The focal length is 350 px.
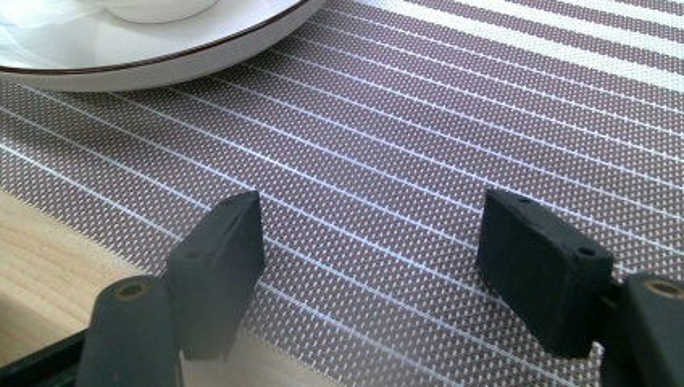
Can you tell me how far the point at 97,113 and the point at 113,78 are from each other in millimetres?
41

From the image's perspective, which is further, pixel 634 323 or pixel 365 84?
pixel 365 84

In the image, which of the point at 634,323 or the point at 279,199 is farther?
the point at 279,199

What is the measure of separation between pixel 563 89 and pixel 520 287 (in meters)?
0.105

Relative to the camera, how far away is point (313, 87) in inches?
5.67

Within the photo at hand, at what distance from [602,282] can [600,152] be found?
8.4 cm

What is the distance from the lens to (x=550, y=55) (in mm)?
153

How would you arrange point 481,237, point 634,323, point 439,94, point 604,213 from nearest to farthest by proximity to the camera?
point 634,323 < point 481,237 < point 604,213 < point 439,94

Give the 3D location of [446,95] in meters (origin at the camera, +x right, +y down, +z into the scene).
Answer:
(0.042, -0.039, 0.141)

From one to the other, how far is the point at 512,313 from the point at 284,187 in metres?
0.079

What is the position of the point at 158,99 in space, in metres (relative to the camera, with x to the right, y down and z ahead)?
(-0.074, -0.038, 0.142)

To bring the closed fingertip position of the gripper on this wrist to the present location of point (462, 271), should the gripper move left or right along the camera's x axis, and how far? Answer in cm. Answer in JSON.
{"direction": "right", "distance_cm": 2.7}

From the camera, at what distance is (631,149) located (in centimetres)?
12.7

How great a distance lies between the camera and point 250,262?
8.1 centimetres

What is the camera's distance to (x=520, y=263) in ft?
0.252

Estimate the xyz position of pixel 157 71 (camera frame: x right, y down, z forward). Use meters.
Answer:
(-0.057, -0.038, 0.108)

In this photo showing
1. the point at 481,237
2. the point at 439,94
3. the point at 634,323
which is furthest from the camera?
the point at 439,94

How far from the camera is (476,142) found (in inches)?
5.08

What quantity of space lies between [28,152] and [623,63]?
0.793 ft

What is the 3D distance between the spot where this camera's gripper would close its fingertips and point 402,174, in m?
0.020

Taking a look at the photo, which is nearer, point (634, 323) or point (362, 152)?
point (634, 323)

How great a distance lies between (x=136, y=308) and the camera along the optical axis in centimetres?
5.4

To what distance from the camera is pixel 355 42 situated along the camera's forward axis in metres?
0.158

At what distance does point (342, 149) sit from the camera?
12.8 centimetres

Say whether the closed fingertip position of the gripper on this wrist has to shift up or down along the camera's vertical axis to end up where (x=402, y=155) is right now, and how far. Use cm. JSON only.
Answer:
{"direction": "up", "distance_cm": 2.0}

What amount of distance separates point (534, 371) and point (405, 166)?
71 millimetres

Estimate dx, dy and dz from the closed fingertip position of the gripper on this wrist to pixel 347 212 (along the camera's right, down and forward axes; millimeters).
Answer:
(-7, 0, 3)
